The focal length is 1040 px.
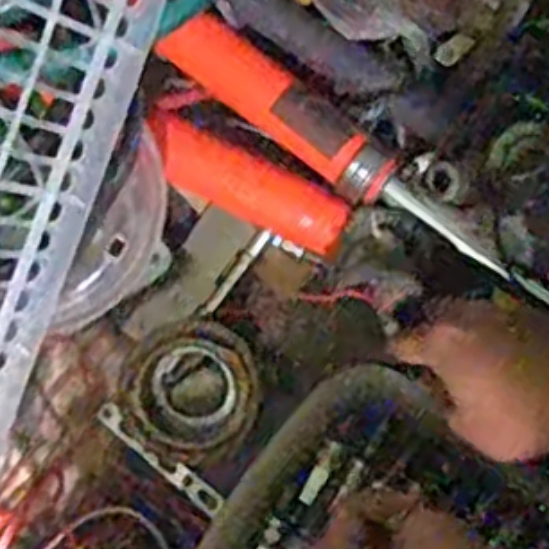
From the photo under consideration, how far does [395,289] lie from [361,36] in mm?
148

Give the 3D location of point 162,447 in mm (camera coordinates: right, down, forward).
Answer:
(-66, 102, 628)

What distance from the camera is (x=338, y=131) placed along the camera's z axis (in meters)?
0.607

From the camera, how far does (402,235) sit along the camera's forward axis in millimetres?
605

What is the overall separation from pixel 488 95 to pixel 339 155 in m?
0.093

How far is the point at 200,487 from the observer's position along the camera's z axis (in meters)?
0.623

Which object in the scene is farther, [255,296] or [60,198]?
[255,296]

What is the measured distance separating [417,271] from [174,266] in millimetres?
147

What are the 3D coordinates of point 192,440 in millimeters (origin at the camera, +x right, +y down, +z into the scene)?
(-48, 98, 626)

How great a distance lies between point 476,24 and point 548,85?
5.5 centimetres

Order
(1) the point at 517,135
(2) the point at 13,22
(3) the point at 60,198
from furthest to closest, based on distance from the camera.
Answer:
(1) the point at 517,135 → (3) the point at 60,198 → (2) the point at 13,22

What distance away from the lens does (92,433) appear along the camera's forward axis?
25.15 inches

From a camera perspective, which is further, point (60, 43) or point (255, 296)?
point (255, 296)

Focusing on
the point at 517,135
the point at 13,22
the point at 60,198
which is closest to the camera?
the point at 13,22

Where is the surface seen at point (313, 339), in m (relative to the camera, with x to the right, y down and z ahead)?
(0.023, 0.039, 0.620)

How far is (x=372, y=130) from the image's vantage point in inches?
23.81

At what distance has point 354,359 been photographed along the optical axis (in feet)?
1.966

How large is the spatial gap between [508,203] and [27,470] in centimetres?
32.5

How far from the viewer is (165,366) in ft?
2.085

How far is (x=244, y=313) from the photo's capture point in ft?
2.072

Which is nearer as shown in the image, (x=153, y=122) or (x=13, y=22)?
(x=13, y=22)

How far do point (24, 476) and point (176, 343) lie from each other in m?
0.119

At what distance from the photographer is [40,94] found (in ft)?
1.511
